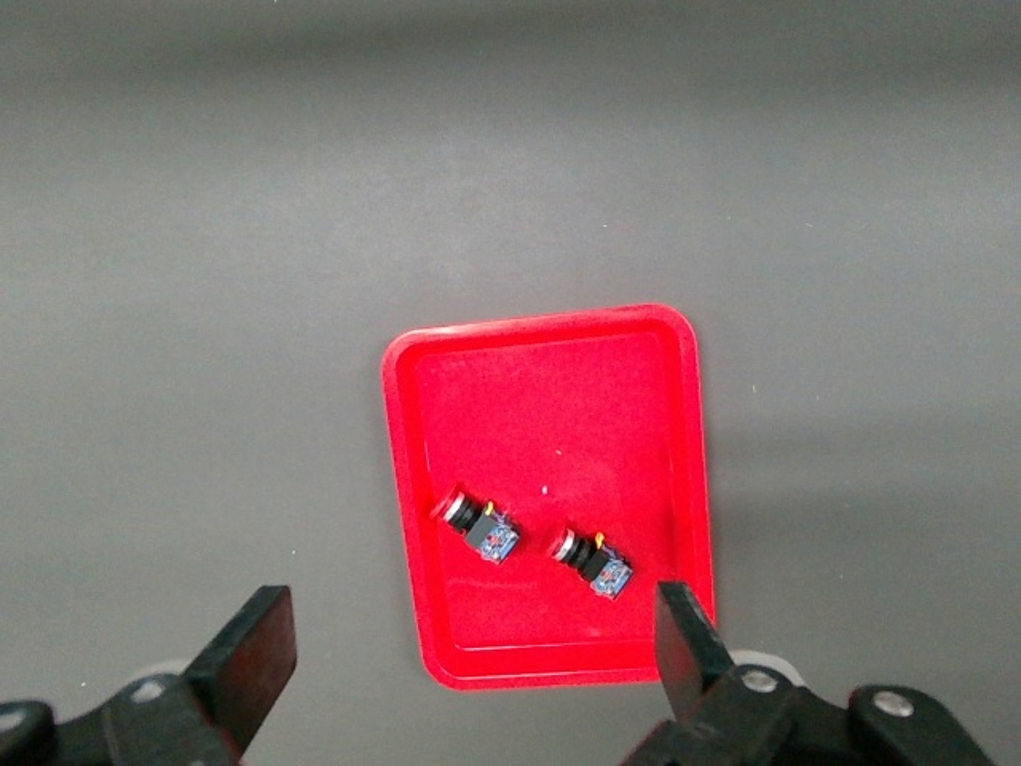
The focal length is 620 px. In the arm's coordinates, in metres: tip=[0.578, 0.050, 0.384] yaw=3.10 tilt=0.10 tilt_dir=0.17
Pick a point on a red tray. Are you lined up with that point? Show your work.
Red tray: at (562, 415)
Going straight down, the gripper lands at: (547, 411)
Gap right in the image ≈ 0.013 m
Gap up in the image ≈ -0.003 m
Image right, in the arm's axes = (cos(yaw), sin(yaw)) = (cos(3.10), sin(3.10)) = (-0.999, 0.042)
Image up, in the arm's axes = (-sin(yaw), cos(yaw)) = (-0.042, -0.999)
Move = gap right × image right + gap up × image up = 0.013 × (-0.999, 0.042) + (-0.003) × (-0.042, -0.999) = (-0.013, 0.004) m
Goal = tip + move = (0.578, 0.050) + (-0.013, 0.004) = (0.565, 0.054) m
Length of the move = √((-0.013)² + 0.004²) = 0.014 m
Lined up (within 0.02 m)? 0.014 < 0.02, so yes
